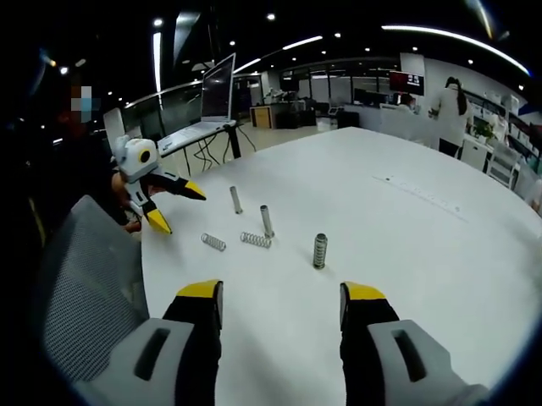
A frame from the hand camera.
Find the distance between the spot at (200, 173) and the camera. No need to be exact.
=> Around 23 in.
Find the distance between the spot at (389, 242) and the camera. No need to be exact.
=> Around 10 in.
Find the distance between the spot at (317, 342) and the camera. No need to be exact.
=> Around 6 in.
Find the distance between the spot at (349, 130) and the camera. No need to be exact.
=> Around 36 in.
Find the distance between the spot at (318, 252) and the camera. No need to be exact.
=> Around 8 in.
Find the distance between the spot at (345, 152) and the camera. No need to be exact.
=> Around 24 in.
